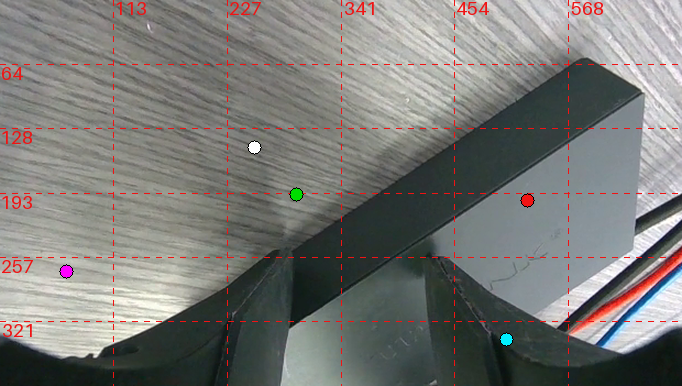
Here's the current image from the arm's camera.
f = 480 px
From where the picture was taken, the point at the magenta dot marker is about 13 centimeters away.
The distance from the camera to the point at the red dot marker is 15 centimeters.
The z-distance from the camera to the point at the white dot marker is 13 centimeters.
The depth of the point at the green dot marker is 14 centimeters.
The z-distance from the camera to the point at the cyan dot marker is 7 centimeters.
